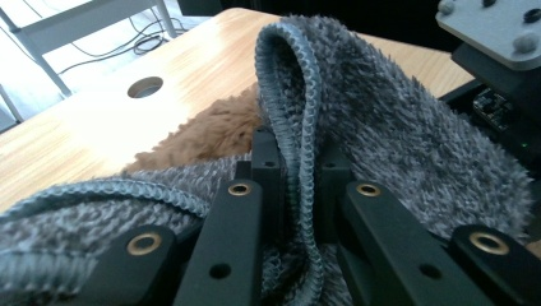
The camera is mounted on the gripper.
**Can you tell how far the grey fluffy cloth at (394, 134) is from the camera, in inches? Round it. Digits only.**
5

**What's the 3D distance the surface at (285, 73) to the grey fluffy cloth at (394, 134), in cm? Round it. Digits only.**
6

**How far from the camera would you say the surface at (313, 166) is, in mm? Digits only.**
90

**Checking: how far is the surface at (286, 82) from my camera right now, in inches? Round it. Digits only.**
4

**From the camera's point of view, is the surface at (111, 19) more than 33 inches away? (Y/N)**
Y.

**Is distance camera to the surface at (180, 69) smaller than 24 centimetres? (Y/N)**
N.

